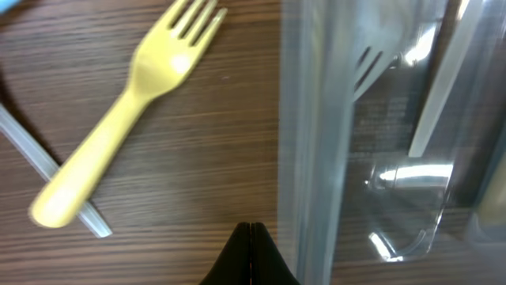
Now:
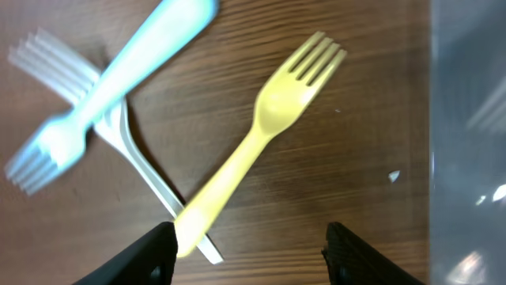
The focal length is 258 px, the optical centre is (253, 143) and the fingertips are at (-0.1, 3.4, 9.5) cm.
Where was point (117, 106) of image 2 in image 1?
out of view
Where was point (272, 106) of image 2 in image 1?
[151, 65]
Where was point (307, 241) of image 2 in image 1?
[202, 216]
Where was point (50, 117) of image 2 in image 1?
out of view
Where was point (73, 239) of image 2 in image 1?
out of view
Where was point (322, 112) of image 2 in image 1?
[210, 77]
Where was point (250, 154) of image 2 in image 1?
[127, 117]
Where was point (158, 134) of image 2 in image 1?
[26, 88]
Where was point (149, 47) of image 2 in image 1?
out of view
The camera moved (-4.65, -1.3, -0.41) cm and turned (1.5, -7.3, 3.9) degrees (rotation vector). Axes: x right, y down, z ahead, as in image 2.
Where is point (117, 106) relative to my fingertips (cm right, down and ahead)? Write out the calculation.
In image 1: out of view, so can't triangulate
Depth by eye: about 14.7 cm
Right of the camera = (x - centre x) * depth / focal length = (117 - 253) * 14.7 / 258 = -7.7 cm
Down from the camera = (y - centre y) * depth / focal length = (106 - 143) * 14.7 / 258 = -2.1 cm
From the fingertips = (right, down, depth) - fingertips = (-7.7, -2.1, 14.7) - (-0.1, 3.4, 9.5) = (-7.6, -5.5, 5.2) cm
Between the fingers? no
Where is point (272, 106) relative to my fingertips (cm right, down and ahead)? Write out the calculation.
In image 1: (151, 65)
Lens distortion: small
Corrected for the turn = (151, 65) rotated by (-1.5, 7.3, -3.9) degrees = (183, 81)
Parallax in x = 183 - 272 = -89 px
Pixels from centre = 183 - 253 = -70 px
Depth = (focal length * move right - pixels from centre * move ahead) / parallax = (258 * (-4.65) - (-70) * (-0.41)) / (-89) = (-1199.7 - 28.7) / (-89) = -1228.4 / (-89) = 13.8 cm
Right of the camera = (x - centre x) * depth / focal length = (272 - 253) * 13.8 / 258 = 1.0 cm
Down from the camera = (y - centre y) * depth / focal length = (106 - 143) * 13.8 / 258 = -2.0 cm
From the fingertips = (right, down, depth) - fingertips = (1.0, -2.0, 13.8) - (-0.1, 3.4, 9.5) = (1.1, -5.4, 4.3) cm
Between the fingers? no
